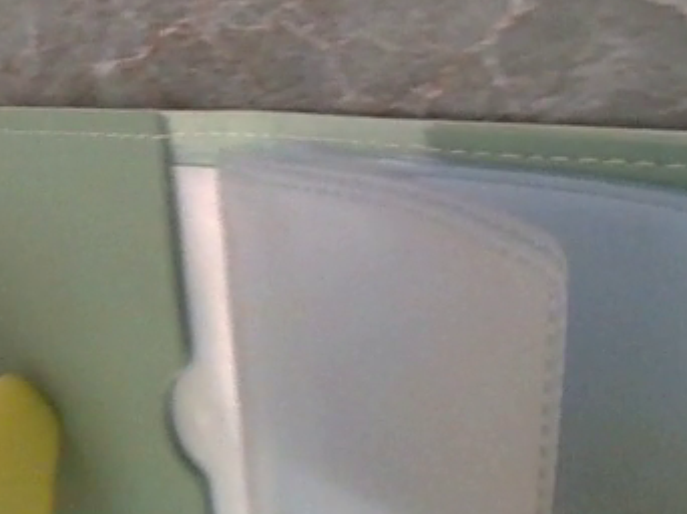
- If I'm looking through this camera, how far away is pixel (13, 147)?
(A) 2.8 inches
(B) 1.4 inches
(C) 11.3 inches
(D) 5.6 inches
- D
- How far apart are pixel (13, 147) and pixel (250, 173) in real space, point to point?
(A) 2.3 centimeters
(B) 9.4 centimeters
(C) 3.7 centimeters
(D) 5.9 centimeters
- D
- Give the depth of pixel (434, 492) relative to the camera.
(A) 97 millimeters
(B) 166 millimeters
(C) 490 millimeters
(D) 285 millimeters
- A
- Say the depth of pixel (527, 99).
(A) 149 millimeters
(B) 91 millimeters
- B
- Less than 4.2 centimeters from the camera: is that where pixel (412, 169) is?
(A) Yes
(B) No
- B
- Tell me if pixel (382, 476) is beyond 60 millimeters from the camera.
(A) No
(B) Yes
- B
